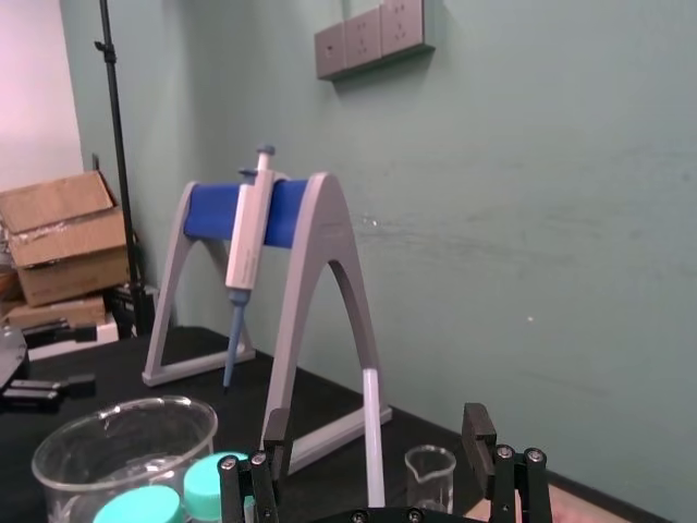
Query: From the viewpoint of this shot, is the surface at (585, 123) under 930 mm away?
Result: yes
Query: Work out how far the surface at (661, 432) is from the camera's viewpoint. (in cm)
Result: It's roughly 54.9 cm from the lens.
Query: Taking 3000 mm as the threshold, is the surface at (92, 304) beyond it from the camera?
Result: no
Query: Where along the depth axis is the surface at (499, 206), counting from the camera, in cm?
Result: Depth: 66.7 cm.
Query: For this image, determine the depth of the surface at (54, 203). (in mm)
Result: Close to 1618 mm.
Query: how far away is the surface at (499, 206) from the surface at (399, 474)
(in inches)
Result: Just about 17.3 in.
